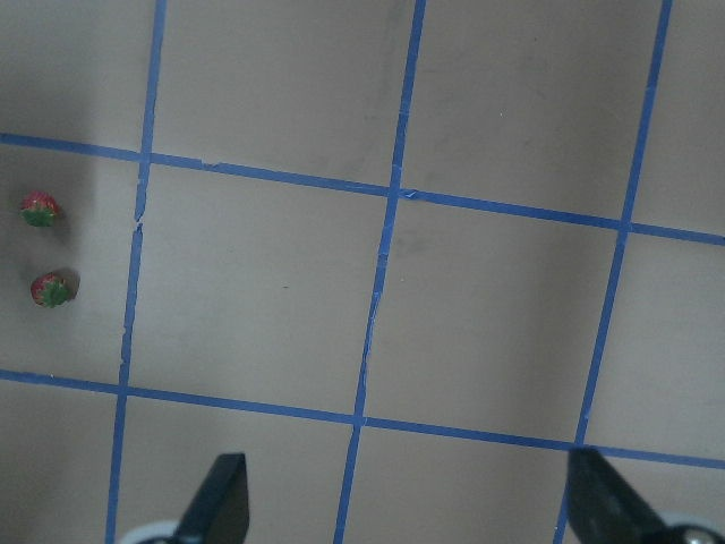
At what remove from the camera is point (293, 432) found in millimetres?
555

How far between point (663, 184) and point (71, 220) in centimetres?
58.9

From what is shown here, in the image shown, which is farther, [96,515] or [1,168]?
[96,515]

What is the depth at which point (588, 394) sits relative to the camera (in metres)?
0.558

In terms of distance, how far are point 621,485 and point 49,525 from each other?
63.7 cm

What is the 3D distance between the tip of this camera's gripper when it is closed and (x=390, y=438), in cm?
41.5

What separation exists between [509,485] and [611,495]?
19.51 inches

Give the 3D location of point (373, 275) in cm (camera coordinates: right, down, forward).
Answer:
(0.9, 0.2, 53.3)

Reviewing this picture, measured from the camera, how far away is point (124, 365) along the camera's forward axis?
1.773 feet

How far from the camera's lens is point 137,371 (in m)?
0.541

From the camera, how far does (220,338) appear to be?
53.8cm

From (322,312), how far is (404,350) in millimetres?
94

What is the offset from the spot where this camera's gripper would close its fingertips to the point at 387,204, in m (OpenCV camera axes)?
(0.011, -0.127, 0.362)

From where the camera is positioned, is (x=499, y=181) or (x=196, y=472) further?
(x=196, y=472)

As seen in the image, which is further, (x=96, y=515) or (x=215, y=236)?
(x=96, y=515)

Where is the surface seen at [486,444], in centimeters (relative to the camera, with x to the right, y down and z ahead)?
(13.1, 18.3, 56.3)

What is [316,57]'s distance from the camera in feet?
1.644

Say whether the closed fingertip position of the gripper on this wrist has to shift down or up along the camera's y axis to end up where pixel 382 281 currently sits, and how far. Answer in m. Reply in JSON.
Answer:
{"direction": "up", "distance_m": 0.050}

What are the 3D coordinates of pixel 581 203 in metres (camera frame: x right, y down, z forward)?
(0.218, -0.071, 0.528)

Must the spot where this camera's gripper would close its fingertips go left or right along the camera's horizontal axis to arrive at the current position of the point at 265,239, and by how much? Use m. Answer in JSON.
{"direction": "left", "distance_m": 0.110}

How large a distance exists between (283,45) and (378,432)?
0.399m

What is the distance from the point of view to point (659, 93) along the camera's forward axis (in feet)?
1.685

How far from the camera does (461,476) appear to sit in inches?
22.33

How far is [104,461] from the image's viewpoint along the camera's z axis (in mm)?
555

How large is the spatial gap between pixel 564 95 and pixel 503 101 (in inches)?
2.37
